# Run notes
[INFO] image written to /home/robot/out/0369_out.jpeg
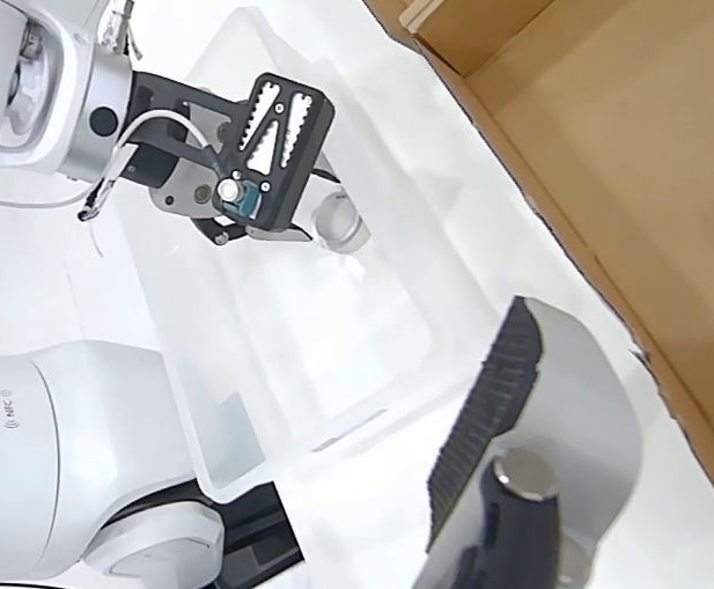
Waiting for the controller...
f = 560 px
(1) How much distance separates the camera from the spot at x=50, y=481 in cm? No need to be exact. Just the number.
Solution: 42
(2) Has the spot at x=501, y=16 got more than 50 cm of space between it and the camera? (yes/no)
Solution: no
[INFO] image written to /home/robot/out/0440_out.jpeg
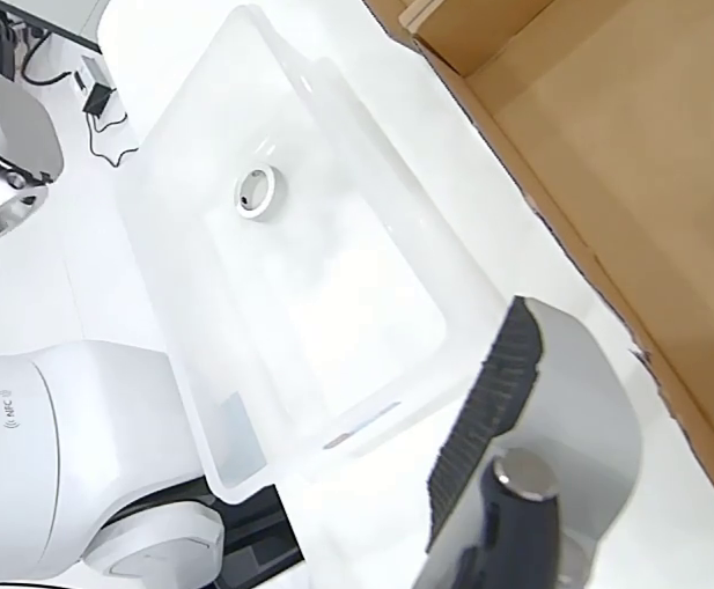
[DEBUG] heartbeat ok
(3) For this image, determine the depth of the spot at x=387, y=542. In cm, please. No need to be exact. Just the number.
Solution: 38
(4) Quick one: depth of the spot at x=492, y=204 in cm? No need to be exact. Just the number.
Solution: 37
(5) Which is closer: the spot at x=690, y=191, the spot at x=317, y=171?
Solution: spot at x=690, y=191
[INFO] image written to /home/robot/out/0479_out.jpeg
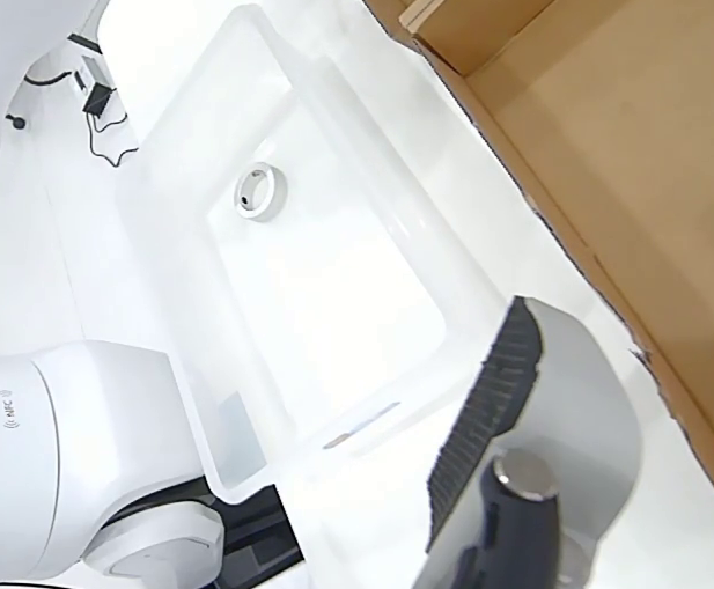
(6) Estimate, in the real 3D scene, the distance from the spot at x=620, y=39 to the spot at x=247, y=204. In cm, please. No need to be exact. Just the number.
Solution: 29
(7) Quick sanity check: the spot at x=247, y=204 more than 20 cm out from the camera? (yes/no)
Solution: yes
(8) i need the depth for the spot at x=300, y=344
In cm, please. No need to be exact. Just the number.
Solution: 45
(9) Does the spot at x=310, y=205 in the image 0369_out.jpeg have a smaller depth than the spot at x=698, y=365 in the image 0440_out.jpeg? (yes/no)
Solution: no
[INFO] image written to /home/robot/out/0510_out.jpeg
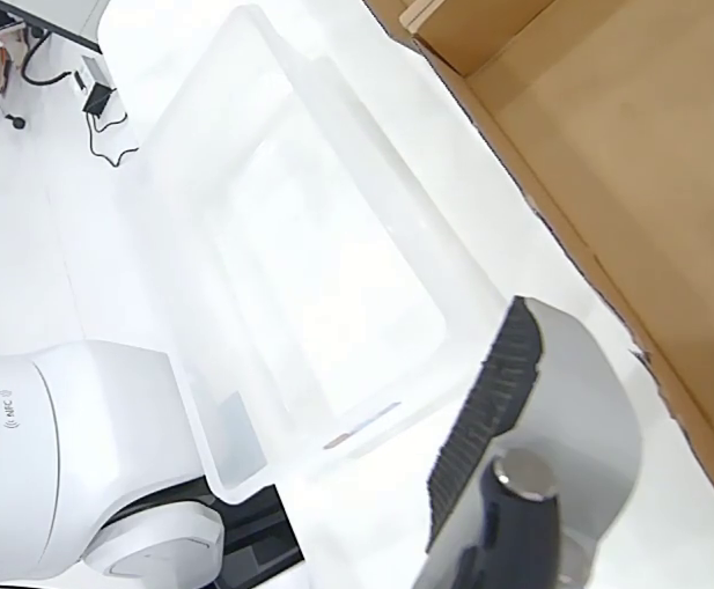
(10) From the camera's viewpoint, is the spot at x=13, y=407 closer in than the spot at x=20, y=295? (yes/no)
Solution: yes
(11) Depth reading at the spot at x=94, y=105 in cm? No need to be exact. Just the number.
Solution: 206
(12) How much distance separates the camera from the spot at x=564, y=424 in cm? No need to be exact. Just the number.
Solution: 8
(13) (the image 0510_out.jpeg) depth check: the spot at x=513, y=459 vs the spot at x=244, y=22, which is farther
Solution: spot at x=244, y=22
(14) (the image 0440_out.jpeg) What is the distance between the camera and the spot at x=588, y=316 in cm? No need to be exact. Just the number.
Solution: 33
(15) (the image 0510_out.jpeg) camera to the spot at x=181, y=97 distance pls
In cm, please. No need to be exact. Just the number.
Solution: 42
